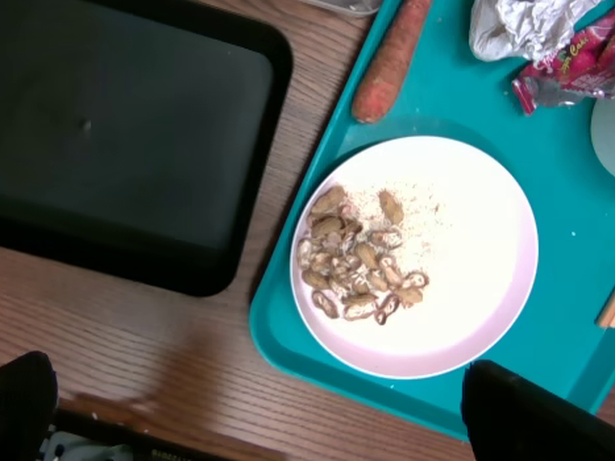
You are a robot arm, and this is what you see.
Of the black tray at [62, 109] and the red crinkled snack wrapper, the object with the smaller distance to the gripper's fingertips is the black tray.
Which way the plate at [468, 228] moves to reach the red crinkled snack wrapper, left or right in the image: right.
